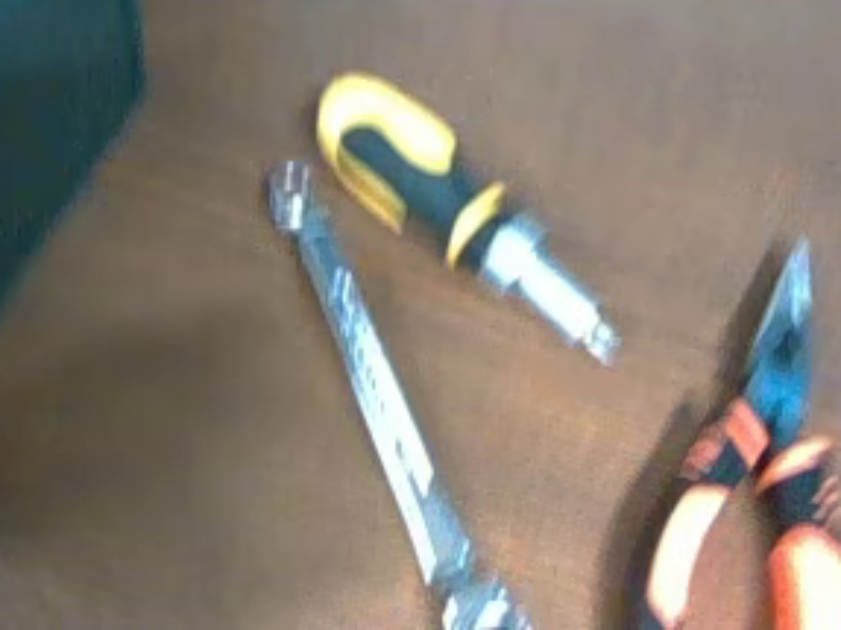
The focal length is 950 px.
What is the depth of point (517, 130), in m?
0.34
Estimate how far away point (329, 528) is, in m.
0.25
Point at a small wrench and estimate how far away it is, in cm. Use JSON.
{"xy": [484, 619], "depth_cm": 23.6}
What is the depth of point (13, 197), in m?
0.26
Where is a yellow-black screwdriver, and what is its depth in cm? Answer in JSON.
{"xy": [388, 142], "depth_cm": 29.4}
